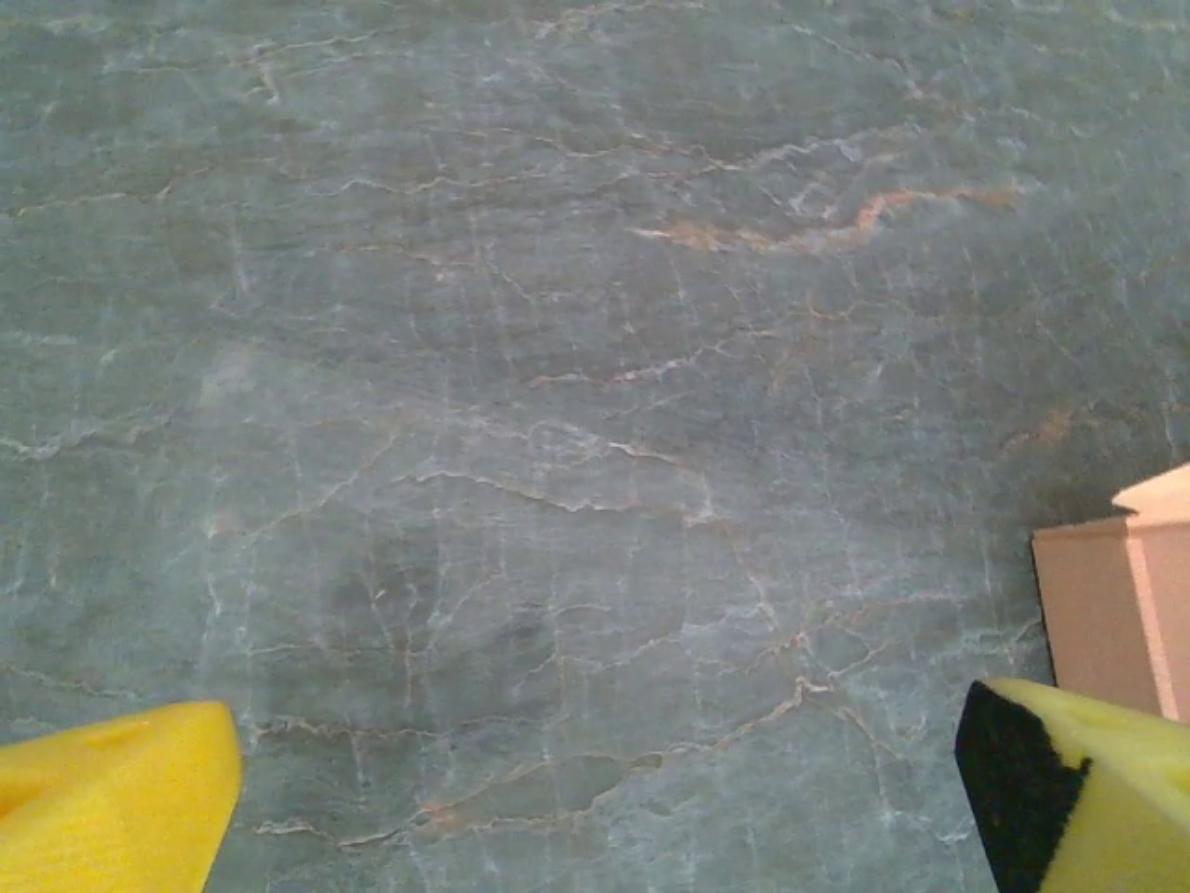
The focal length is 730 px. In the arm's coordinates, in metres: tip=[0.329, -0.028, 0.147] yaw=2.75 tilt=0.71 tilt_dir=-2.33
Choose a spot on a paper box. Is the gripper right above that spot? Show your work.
Paper box: pixel (1112, 575)
Spot straight below the gripper: (469, 652)
Gap right in the picture ≈ 0.211 m
Gap up in the picture ≈ 0.020 m
Picture right, in the arm's axes = (cos(yaw), sin(yaw)) = (cos(2.75), sin(2.75)) = (-0.924, 0.382)
Picture up, in the arm's axes = (-sin(yaw), cos(yaw)) = (-0.382, -0.924)
Move = gap right · picture right + gap up · picture up = 0.211 · (-0.924, 0.382) + 0.020 · (-0.382, -0.924) = (-0.203, 0.062) m
Target = tip + move = (0.329, -0.028) + (-0.203, 0.062) = (0.126, 0.034) m
Length of the move = √((-0.203)² + 0.062²) = 0.212 m
Lined up (within 0.02 m)? 0.212 ≥ 0.02, so no
